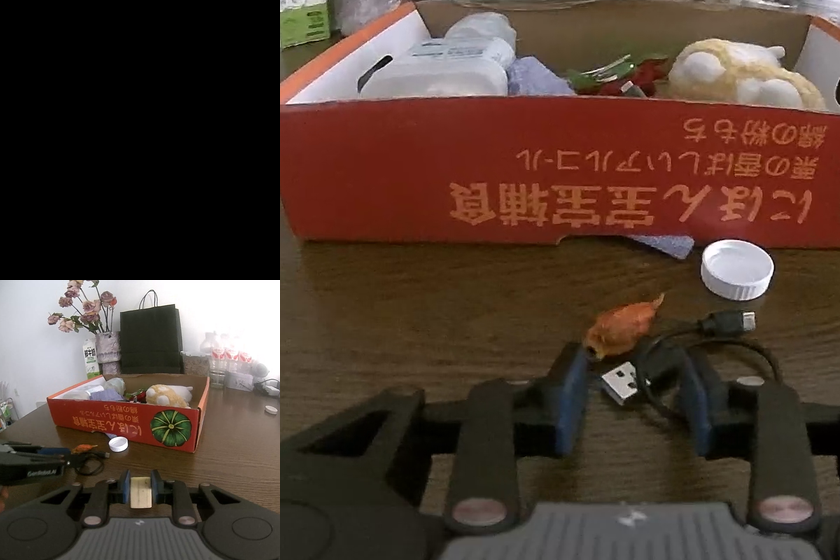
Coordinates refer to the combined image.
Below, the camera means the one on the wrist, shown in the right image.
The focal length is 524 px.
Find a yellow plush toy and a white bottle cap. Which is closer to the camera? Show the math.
Yellow plush toy: pixel (744, 73), depth ~ 30.0 cm
White bottle cap: pixel (737, 269), depth ~ 21.4 cm
Compare the depths: 21.4 < 30.0
Answer: white bottle cap
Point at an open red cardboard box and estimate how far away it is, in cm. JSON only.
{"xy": [569, 182], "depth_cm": 20.9}
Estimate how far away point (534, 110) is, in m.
0.189
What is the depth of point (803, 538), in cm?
5.4
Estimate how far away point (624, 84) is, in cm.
32.3
